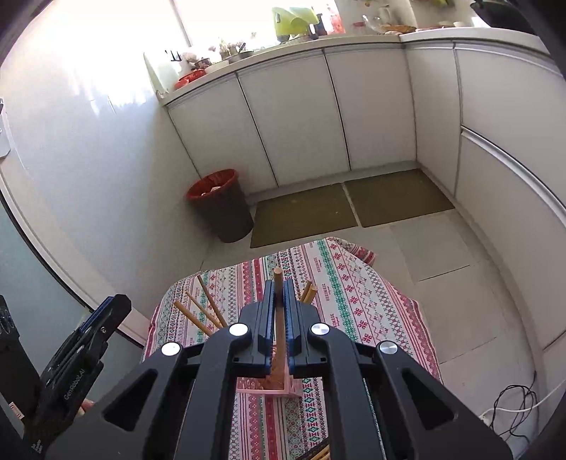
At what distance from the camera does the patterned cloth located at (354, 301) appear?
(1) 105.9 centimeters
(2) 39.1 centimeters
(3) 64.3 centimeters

2

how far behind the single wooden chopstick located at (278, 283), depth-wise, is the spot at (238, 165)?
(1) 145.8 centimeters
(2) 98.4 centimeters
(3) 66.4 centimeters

2

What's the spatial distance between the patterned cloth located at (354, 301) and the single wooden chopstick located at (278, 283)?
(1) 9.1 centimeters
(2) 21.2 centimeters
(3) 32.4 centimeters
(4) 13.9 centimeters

3

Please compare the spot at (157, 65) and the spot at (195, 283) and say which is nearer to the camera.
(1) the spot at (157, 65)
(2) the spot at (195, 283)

2

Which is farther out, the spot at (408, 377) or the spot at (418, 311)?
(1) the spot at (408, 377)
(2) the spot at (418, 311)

2

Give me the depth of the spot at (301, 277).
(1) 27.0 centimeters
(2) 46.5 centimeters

2

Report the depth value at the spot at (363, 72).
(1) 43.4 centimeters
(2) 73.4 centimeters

2

